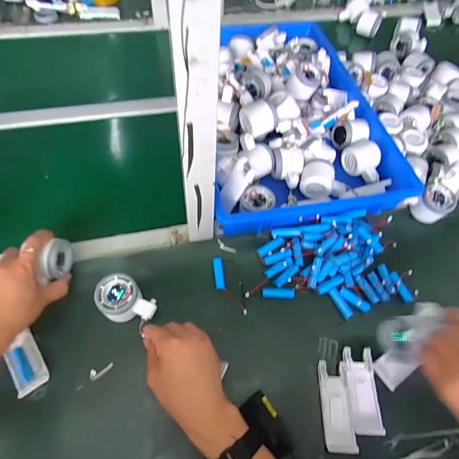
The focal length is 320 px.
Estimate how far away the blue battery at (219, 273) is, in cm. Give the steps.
Opposite edges: (216, 257), (221, 289)
Physical size ≈ 5.2 cm
Size in the image = √((221 - 216)² + (289 - 257)²) = 32 px
Distance = focal length · physical size / size in the image = 320 · 5.2 / 32 = 52.0 cm
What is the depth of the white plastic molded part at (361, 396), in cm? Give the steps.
Opposite edges: (348, 346), (364, 435)
Physical size ≈ 12.3 cm
Size in the image = √((364 - 348)² + (435 - 346)²) = 90 px
Distance = focal length · physical size / size in the image = 320 · 12.3 / 90 = 43.7 cm
